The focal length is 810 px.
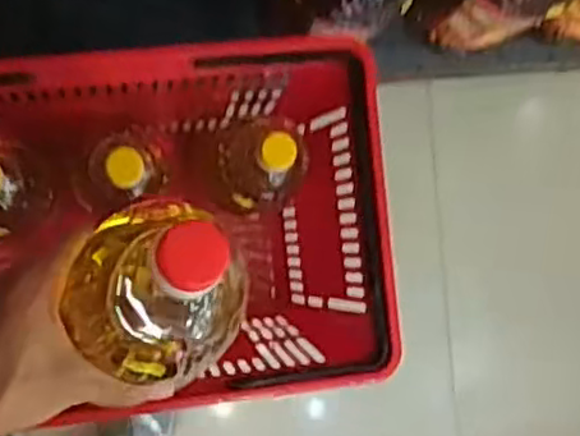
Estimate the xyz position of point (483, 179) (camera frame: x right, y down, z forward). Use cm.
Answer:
(32.9, -6.5, 142.2)

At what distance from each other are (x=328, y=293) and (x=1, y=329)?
0.483m

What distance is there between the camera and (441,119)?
1353 mm

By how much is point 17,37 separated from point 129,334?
82.9cm

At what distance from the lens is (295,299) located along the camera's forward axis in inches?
37.06

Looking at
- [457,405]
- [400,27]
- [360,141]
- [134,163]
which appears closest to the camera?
[134,163]

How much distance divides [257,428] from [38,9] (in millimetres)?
884

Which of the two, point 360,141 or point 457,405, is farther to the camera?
point 457,405

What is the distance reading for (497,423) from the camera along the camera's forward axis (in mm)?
1368

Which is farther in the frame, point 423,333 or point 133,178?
point 423,333

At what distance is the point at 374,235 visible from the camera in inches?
29.44

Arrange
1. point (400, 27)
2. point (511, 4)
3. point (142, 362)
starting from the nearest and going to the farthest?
1. point (142, 362)
2. point (511, 4)
3. point (400, 27)

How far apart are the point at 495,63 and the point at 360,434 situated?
0.678 m

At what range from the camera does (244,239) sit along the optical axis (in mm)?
942

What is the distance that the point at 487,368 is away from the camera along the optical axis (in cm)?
137.7

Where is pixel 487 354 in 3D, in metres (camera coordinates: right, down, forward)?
(0.328, 0.229, 1.380)

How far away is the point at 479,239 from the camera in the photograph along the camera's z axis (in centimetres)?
138.3

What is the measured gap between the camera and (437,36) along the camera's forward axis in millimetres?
1130

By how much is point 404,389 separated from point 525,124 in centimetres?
49.7

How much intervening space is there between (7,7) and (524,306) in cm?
94.0

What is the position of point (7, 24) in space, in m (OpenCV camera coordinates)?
(-0.390, -0.266, 1.090)

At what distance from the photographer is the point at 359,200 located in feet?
2.499

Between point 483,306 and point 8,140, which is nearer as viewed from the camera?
point 8,140
